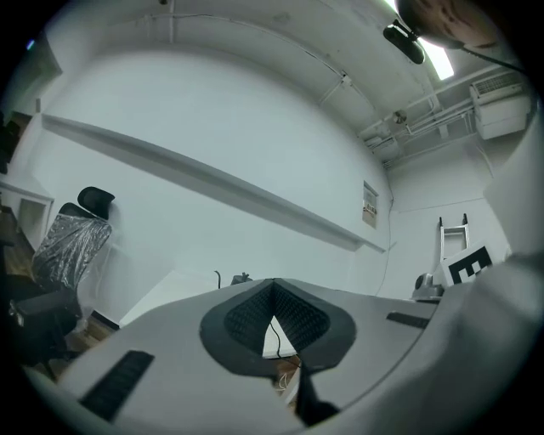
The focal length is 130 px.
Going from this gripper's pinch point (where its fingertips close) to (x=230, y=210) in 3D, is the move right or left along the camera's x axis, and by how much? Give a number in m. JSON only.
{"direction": "left", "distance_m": 0.311}

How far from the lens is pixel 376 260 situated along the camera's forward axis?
5.161ft

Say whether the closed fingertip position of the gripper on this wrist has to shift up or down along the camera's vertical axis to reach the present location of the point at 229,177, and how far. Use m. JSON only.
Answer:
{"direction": "up", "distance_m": 0.338}

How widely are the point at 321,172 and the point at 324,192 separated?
20.0 cm

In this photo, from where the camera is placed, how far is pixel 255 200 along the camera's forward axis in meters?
1.039

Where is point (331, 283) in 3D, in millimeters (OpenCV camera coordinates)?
(690, 740, 1272)

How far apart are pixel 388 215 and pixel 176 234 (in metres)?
2.910

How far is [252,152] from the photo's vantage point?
0.899 m

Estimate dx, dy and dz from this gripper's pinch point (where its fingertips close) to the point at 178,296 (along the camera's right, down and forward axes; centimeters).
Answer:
(-45.9, 33.9, 38.5)

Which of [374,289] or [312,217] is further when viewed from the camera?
[374,289]

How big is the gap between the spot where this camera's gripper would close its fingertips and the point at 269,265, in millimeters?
971

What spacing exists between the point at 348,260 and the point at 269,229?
1.144 m

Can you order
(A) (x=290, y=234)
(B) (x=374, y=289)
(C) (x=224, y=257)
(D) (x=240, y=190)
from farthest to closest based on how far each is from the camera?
(B) (x=374, y=289)
(A) (x=290, y=234)
(D) (x=240, y=190)
(C) (x=224, y=257)

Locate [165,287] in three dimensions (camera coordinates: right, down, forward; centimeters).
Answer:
(-55.2, 36.8, 51.3)

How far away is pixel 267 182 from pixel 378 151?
238.5cm

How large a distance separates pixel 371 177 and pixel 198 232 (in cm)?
234.0

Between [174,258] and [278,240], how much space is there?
31.87 inches

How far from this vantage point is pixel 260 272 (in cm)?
98.4

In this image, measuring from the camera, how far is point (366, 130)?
4.889ft

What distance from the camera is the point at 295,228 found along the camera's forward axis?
3.791 ft

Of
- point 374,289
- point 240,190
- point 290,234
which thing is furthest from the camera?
point 374,289

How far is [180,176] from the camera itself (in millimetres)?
828

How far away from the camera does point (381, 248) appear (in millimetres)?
1555

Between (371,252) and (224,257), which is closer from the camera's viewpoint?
(224,257)

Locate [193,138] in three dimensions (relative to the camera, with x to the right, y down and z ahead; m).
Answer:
(-0.541, -0.561, 0.738)

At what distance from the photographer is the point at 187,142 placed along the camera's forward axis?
72.0 cm
